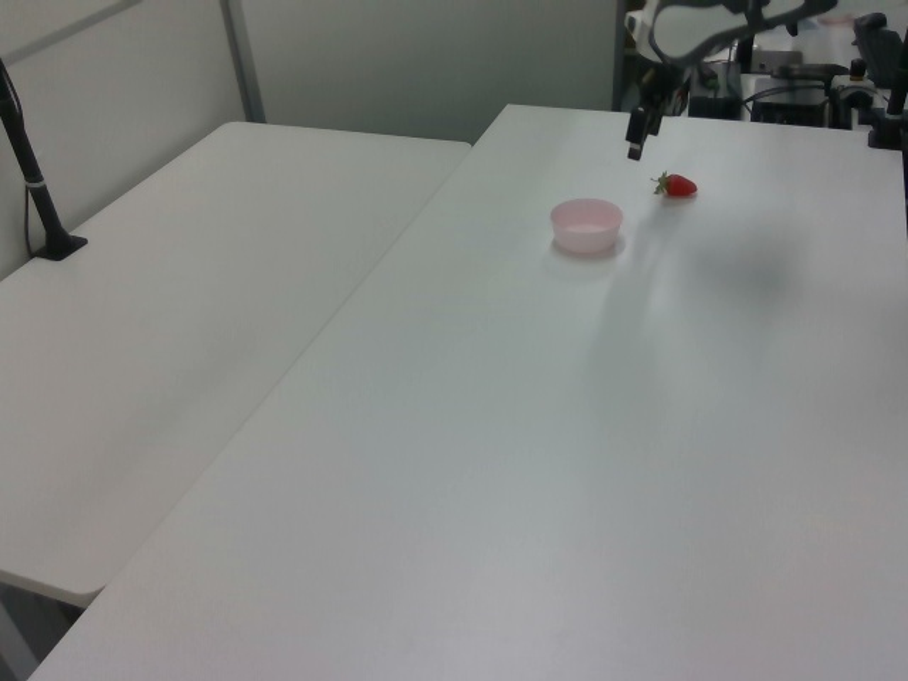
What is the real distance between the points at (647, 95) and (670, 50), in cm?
18.9
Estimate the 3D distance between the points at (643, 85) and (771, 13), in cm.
30.2
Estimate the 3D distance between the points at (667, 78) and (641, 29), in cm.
8.5
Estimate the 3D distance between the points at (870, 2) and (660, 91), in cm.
36.6
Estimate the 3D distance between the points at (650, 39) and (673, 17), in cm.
14.8
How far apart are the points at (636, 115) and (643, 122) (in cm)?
1.6
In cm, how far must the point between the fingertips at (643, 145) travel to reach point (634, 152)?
5.6
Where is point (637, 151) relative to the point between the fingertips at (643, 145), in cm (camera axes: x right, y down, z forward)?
-2.0, 2.0, -5.0
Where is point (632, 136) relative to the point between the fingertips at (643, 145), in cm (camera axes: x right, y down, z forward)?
-3.5, 0.4, -7.8
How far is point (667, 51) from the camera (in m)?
1.162
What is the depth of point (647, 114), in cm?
133.5
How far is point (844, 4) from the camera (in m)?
1.016
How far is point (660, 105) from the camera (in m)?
1.367
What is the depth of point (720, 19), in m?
1.096
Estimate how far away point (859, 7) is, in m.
1.022
